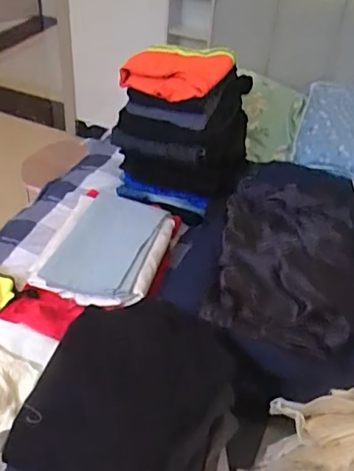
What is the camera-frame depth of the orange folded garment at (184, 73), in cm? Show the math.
Opposite edges: (119, 69), (225, 77)
True size across the view ≈ 27.3 cm
Size in the image = √((225 − 119)² + (77 − 69)²) = 106 px
Focal length ≈ 530 px
Depth = focal length × true size / size in the image = 530 × 27.3 / 106 = 136.5 cm
